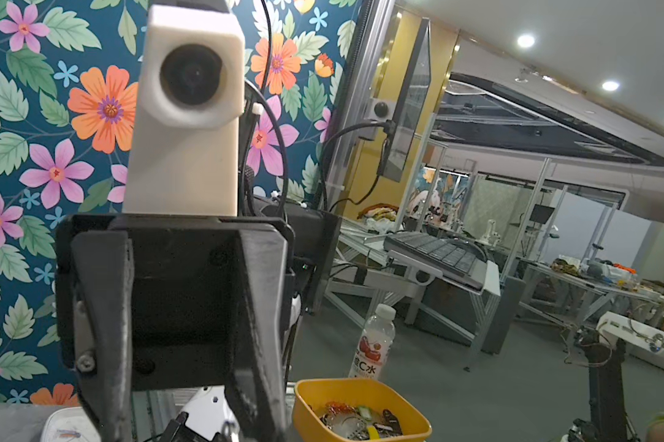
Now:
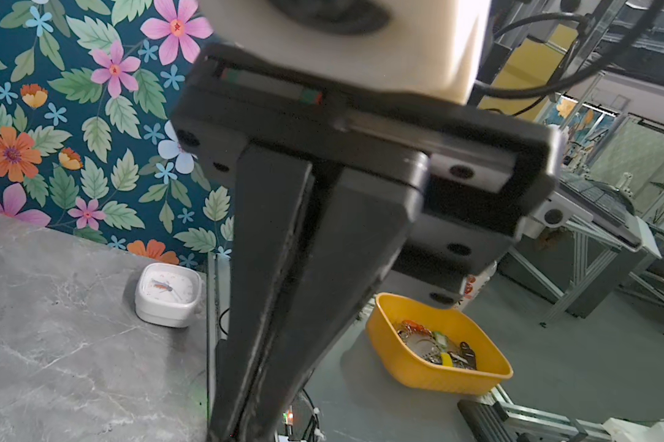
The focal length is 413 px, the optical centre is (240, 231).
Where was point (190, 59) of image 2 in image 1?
[74, 199]
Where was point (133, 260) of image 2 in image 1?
[35, 412]
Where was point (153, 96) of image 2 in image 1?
[40, 238]
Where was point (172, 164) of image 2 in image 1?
hidden
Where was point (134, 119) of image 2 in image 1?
[23, 264]
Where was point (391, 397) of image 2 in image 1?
out of view
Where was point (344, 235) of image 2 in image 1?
moved
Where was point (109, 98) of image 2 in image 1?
out of view
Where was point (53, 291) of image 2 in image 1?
out of view
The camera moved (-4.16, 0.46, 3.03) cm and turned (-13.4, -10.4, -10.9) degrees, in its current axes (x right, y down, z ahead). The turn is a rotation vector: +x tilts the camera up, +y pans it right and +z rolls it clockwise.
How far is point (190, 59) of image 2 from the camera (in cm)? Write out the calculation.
In image 1: (74, 199)
Lens distortion: small, but non-square pixels can throw off triangulation
Estimated depth ~ 62.0 cm
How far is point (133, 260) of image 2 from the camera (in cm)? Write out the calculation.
In image 1: (35, 412)
Lens distortion: small, but non-square pixels can throw off triangulation
Estimated depth ~ 67.7 cm
